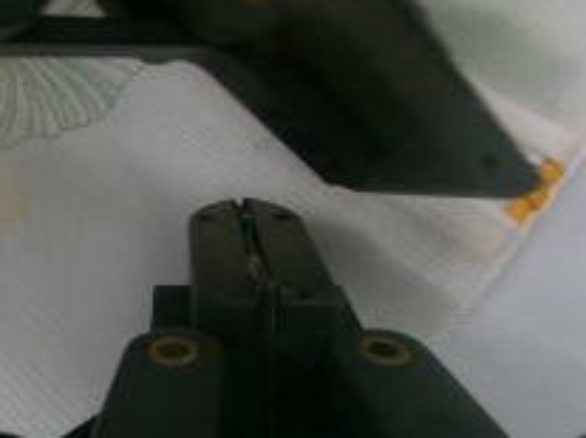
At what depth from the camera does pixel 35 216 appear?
0.121m

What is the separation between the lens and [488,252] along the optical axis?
0.115 meters

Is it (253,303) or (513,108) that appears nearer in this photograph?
(253,303)

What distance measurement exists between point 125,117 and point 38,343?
0.163 feet

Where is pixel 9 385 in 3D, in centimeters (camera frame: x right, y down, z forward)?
(-5.4, 3.2, 11.0)

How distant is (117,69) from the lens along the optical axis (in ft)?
0.426

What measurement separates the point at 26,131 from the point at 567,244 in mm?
107

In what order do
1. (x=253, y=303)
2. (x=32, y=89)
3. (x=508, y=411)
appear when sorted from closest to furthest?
(x=253, y=303)
(x=508, y=411)
(x=32, y=89)

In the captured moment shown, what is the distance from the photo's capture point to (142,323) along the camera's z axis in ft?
0.372

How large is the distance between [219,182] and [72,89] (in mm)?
40

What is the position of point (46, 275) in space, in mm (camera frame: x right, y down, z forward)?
(-49, 11, 117)

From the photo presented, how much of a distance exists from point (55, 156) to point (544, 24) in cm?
10.3

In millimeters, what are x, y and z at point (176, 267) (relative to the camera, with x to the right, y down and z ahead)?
(-23, 9, 117)

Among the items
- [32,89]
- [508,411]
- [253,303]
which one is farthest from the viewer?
[32,89]

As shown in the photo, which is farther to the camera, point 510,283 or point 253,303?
point 510,283

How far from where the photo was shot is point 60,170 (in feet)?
0.404

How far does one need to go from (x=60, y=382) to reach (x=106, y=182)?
0.134 ft

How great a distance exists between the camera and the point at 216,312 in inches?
2.63

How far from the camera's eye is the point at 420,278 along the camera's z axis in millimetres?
113

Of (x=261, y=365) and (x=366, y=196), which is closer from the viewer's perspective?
(x=261, y=365)

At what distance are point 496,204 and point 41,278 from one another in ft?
0.287

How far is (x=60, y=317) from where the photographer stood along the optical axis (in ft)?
0.377

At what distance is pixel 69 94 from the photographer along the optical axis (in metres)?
0.128
